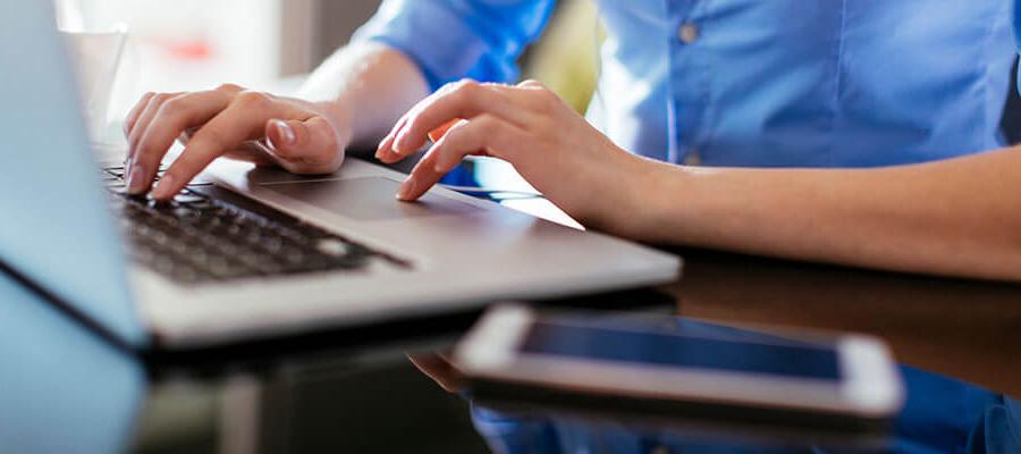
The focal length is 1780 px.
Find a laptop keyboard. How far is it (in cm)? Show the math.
Pixel: (228, 237)
Edge pixels: (115, 210), (405, 267)
Size in pixels = √((405 − 115)² + (267 − 210)²) = 296 px
True size ≈ 12.0 cm
Depth = focal length × true size ÷ size in pixels = 1780 × 12.0 ÷ 296 = 72.2 cm
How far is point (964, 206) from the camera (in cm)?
81.9
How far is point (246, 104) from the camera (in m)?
0.916
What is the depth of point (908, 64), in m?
1.066
